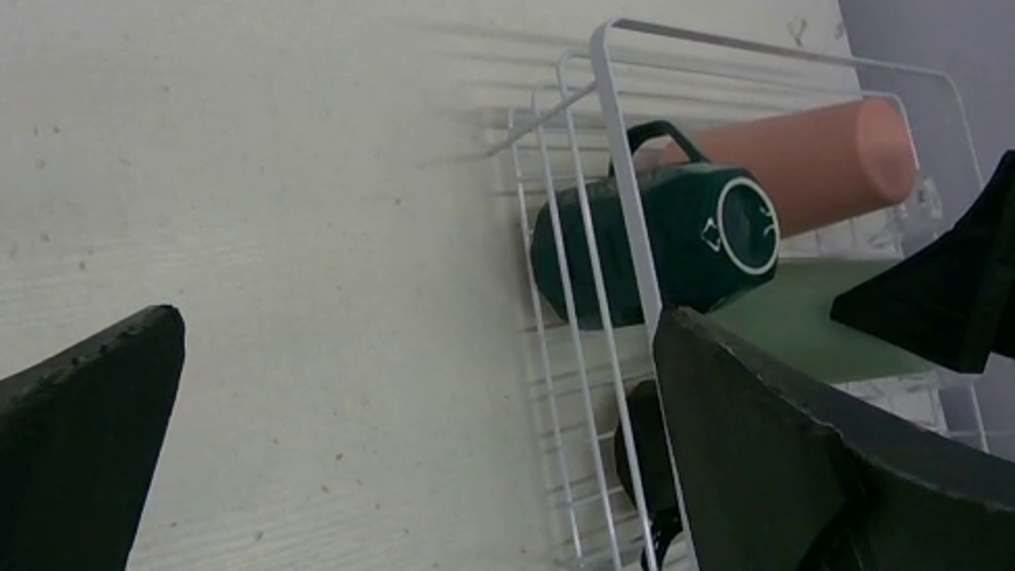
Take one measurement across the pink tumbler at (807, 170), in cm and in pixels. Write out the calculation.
Actual span ≈ 6.6 cm
Edge pixels: (797, 112), (818, 226)
Span in the image = sqrt((818 - 797)^2 + (226 - 112)^2) = 116 px
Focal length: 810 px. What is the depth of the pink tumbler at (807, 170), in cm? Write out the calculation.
Distance = focal length * actual span / span in the image = 810 * 6.6 / 116 = 46.1 cm
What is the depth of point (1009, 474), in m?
0.068
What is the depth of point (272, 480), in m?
0.362
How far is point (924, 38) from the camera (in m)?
0.789
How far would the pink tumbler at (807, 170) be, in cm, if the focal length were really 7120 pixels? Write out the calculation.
Distance = focal length * actual span / span in the image = 7120 * 6.6 / 116 = 405.1 cm
